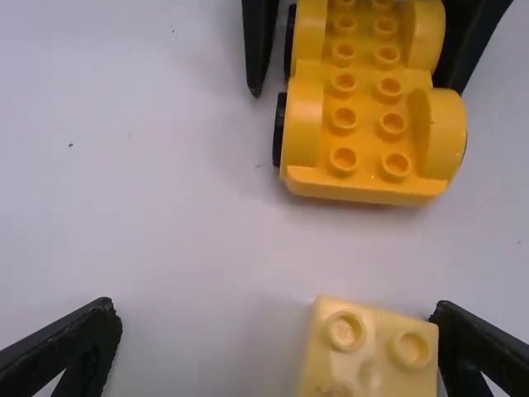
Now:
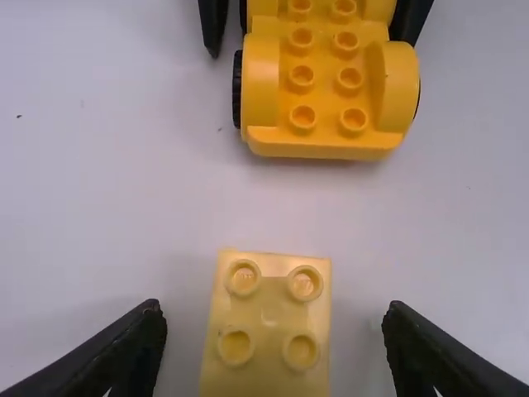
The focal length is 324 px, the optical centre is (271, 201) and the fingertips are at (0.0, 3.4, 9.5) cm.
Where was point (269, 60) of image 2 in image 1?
[313, 103]
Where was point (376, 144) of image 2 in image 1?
[419, 190]
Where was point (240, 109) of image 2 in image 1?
[280, 148]
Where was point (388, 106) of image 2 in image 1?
[433, 153]
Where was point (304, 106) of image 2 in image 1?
[345, 148]
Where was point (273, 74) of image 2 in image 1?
[315, 116]
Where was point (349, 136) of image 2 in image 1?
[390, 181]
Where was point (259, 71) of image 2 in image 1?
[302, 113]
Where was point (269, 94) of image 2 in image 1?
[311, 135]
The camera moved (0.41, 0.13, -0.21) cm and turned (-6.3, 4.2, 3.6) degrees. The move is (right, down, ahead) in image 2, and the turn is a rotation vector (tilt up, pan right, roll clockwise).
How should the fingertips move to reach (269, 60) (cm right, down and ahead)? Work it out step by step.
Match in image 1: (313, 103)
Lens distortion: small
Without the rotation = (313, 103) rotated by (6.3, -4.2, -3.6) degrees = (283, 62)
Parallax in x = 283 - 269 = 14 px
Pixels from centre = 283 - 271 = 12 px
Depth = (focal length * move right - pixels from centre * move ahead) / parallax = (324 * 0.41 - 12 * (-0.21)) / 14 = (132.84 - (-2.52)) / 14 = 135.36 / 14 = 9.7 cm
Right of the camera = (x - centre x) * depth / focal length = (269 - 271) * 9.7 / 324 = -0.1 cm
Down from the camera = (y - centre y) * depth / focal length = (60 - 201) * 9.7 / 324 = -4.2 cm
Offset = (right, down, depth) - fingertips = (-0.1, -4.2, 9.7) - (0.0, 3.4, 9.5) = (-0.1, -7.6, 0.2) cm
Between the fingers? no
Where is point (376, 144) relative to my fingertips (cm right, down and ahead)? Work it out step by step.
Match in image 1: (419, 190)
Lens distortion: small
Without the rotation = (419, 190) rotated by (6.3, -4.2, -3.6) degrees = (391, 147)
Parallax in x = 391 - 376 = 15 px
Pixels from centre = 391 - 271 = 120 px
Depth = (focal length * move right - pixels from centre * move ahead) / parallax = (324 * 0.41 - 120 * (-0.21)) / 15 = (132.84 - (-25.2)) / 15 = 158.04 / 15 = 10.5 cm
Right of the camera = (x - centre x) * depth / focal length = (376 - 271) * 10.5 / 324 = 3.4 cm
Down from the camera = (y - centre y) * depth / focal length = (144 - 201) * 10.5 / 324 = -1.8 cm
Offset = (right, down, depth) - fingertips = (3.4, -1.8, 10.5) - (0.0, 3.4, 9.5) = (3.4, -5.2, 1.0) cm
Between the fingers? no
